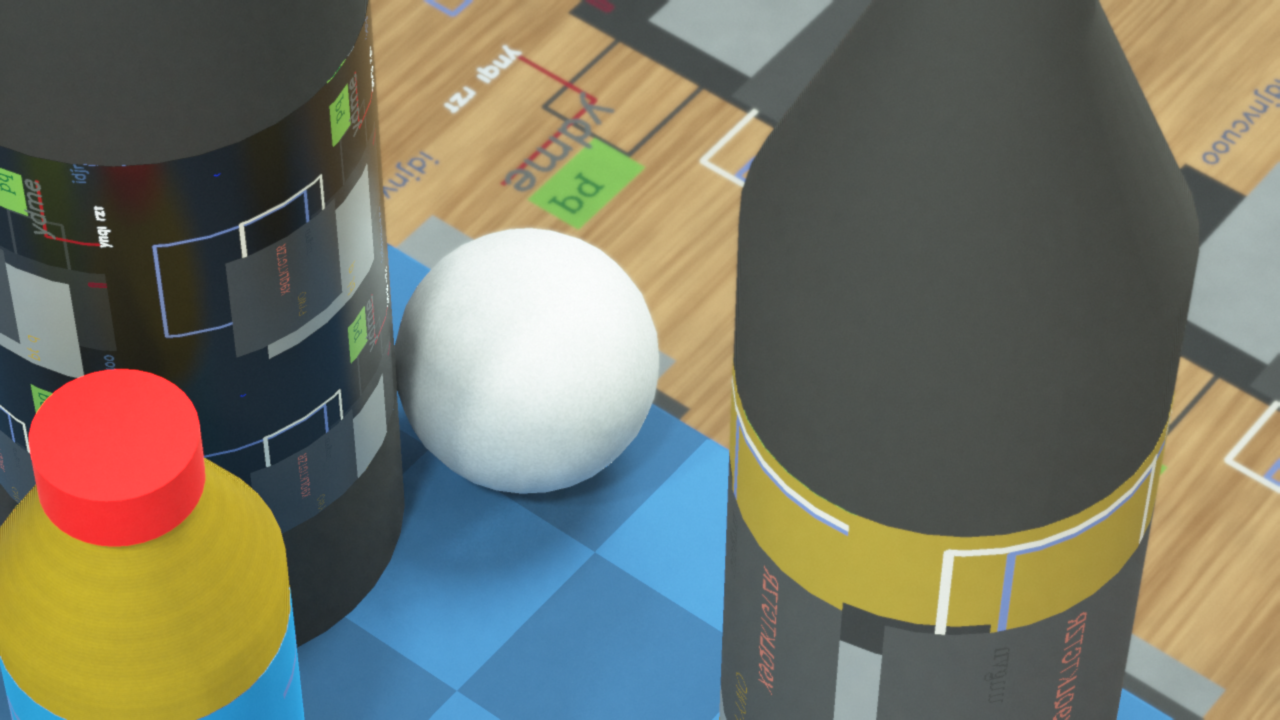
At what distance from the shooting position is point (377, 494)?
0.79 metres

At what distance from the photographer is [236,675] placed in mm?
688

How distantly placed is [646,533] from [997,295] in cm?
23.6

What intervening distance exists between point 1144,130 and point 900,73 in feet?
0.15

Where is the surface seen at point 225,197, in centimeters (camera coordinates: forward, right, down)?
(68.4, -7.5, -2.9)

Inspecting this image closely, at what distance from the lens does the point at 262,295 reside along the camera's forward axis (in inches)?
27.87

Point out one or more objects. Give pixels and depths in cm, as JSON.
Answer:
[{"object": "bottle", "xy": [141, 569], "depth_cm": 67.0}]

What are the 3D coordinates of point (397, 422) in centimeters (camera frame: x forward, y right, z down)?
(79.3, -5.1, 1.3)

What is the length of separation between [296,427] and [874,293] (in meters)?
0.18

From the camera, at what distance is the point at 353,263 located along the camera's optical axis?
28.63 inches

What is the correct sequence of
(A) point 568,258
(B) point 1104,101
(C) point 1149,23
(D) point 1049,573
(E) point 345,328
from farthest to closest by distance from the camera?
(C) point 1149,23
(A) point 568,258
(E) point 345,328
(D) point 1049,573
(B) point 1104,101

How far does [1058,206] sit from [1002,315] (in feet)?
0.07

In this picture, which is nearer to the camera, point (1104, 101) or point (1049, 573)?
point (1104, 101)

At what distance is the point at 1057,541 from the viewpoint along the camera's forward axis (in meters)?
0.63

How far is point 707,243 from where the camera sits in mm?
2047

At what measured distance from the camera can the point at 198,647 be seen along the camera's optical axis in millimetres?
678

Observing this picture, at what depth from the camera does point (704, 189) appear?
207.2 cm

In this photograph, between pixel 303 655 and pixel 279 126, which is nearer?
pixel 279 126
